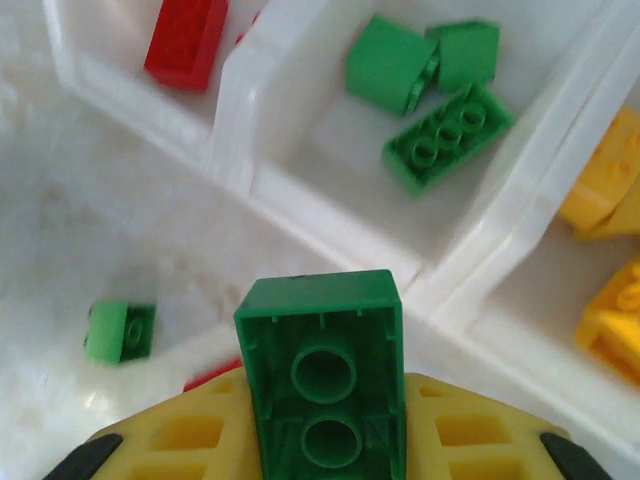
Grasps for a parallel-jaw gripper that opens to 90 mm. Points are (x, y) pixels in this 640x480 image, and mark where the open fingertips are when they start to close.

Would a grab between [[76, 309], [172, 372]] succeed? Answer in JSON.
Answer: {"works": true}

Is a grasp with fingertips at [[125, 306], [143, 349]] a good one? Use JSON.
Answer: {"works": false, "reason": "too_narrow"}

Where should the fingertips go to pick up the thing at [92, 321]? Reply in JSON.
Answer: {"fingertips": [[83, 325], [165, 334]]}

